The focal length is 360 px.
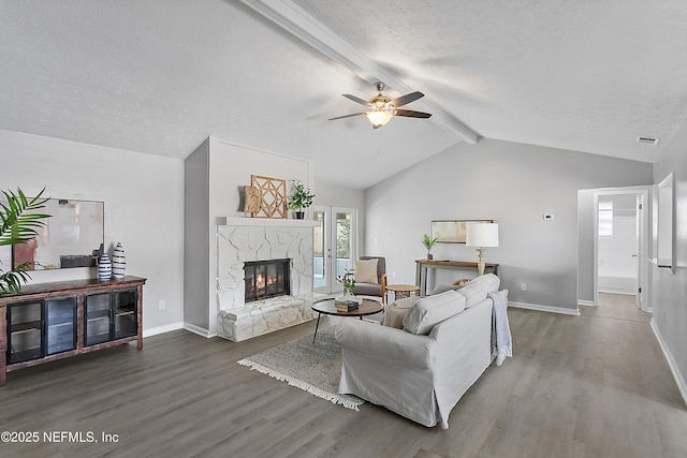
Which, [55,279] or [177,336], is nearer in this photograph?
[55,279]

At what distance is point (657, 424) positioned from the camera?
101 inches

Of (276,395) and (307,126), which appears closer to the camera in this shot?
(276,395)

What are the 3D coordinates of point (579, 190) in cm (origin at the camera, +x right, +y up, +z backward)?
(376, 62, -579)

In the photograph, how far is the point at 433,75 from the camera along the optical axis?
348cm

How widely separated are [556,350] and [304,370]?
9.35ft

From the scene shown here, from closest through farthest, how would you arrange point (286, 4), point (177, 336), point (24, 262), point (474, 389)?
point (286, 4), point (474, 389), point (24, 262), point (177, 336)

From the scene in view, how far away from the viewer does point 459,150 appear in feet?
22.3

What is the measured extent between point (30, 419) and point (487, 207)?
21.3ft

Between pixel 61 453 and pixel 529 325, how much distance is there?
5221 millimetres

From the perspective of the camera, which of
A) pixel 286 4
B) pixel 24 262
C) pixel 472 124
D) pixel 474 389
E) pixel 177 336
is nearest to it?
pixel 286 4

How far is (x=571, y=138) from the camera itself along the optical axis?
4.72 m

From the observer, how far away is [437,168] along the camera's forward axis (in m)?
7.11

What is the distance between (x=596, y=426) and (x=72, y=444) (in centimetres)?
351

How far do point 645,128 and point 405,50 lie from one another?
2505mm

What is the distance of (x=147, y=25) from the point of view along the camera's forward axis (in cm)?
271

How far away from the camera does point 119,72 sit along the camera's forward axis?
316 cm

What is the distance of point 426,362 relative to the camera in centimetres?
241

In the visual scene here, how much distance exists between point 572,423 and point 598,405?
436mm

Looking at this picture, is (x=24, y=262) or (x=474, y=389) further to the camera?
(x=24, y=262)

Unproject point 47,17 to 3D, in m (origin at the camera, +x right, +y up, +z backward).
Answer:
(-2.04, 1.46, -2.51)

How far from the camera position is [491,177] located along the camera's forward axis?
649 centimetres

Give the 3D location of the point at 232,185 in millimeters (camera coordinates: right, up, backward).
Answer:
(-1470, 582, -4801)
